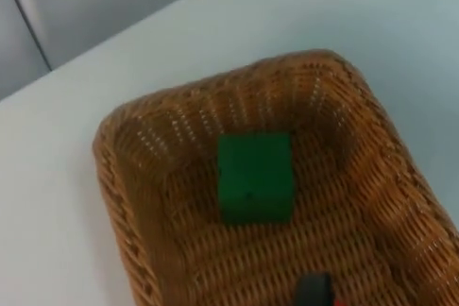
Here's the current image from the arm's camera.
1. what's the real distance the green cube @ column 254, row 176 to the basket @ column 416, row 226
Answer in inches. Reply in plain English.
Measured in 3D, the distance from the green cube to the basket is 4.4 in.
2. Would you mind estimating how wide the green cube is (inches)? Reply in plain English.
To fit around the green cube, the fingers should spread 2.0 in.
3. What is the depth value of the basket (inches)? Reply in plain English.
In camera coordinates, the basket has a depth of 15.1 in.
